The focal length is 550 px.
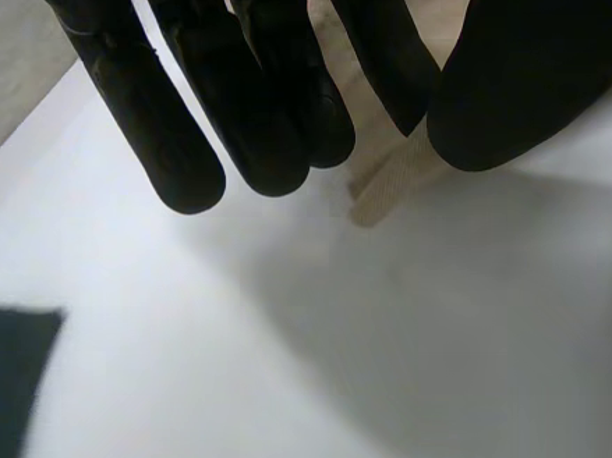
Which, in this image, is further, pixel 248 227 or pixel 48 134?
pixel 48 134

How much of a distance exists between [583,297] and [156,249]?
6.37 inches

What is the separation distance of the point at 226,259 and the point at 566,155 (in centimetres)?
11.3

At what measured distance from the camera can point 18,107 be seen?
54.5cm

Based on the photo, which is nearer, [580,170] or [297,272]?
[580,170]

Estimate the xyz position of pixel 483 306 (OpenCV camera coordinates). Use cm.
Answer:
(4.0, 1.8, 12.3)

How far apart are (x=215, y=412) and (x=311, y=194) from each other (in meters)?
0.074

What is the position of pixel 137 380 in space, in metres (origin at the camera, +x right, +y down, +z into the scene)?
(-0.055, 0.049, 0.184)

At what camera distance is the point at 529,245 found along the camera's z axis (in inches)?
4.95

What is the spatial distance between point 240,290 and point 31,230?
0.666 feet

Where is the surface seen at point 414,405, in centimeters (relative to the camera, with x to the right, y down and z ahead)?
(2.4, 3.9, 12.1)

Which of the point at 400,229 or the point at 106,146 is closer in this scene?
the point at 400,229

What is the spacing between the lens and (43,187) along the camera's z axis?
358mm

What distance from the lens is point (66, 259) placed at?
27.1cm

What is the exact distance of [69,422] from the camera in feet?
0.632

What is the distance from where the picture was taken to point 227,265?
18.9 centimetres

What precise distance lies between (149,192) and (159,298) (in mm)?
72

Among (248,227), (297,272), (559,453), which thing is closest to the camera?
(559,453)

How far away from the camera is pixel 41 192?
357 mm

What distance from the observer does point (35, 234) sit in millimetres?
318

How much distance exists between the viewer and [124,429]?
174mm

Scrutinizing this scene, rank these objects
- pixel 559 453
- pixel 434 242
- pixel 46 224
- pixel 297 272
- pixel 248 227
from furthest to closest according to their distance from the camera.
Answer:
pixel 46 224 → pixel 248 227 → pixel 297 272 → pixel 434 242 → pixel 559 453

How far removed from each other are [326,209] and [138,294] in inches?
3.39
